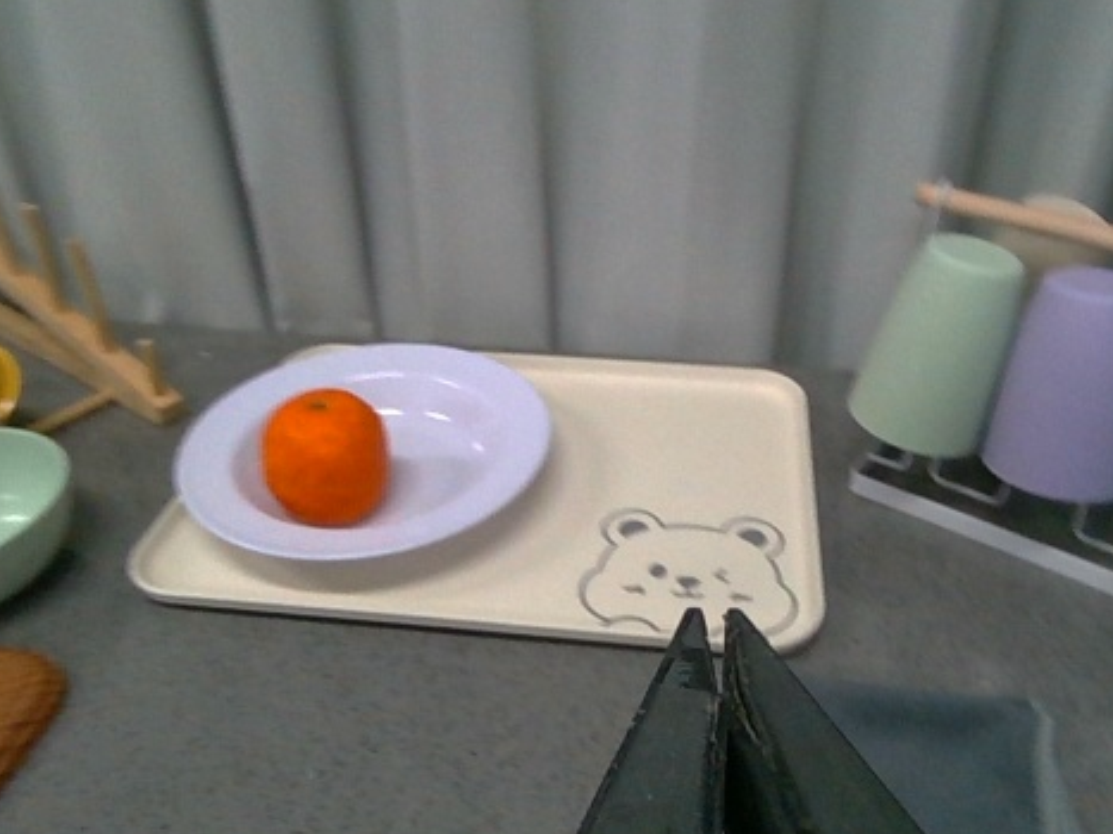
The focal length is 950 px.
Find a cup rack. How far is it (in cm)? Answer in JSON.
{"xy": [125, 372], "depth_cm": 66.0}
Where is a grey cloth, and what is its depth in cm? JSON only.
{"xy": [968, 763], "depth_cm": 41.1}
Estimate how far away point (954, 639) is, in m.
0.491
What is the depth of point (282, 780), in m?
0.415
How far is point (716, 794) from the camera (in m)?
0.077
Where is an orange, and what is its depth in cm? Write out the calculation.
Location: (320, 442)
Edge pixels: (263, 457), (387, 457)
Span in pixels = 387 - 263 = 124 px
Physical span ≈ 6.7 cm
Distance from the camera = focal length * physical span / span in pixels = 950 * 6.7 / 124 = 51.3 cm
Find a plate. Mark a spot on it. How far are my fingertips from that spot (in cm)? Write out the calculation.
Where the fingertips would meet: pixel (686, 633), depth ≈ 10.0 cm
Plate: pixel (470, 425), depth ≈ 64.6 cm
Ahead = object depth - fingertip depth = 64.6 - 10.0 = 54.6 cm
Right of the fingertips ≈ -10.4 cm
Down from the fingertips ≈ -1.9 cm
Distance = sqrt(ahead^2 + right^2 + down^2) = sqrt(54.6^2 + (-10.4)^2 + (-1.9)^2) = 55.6 cm
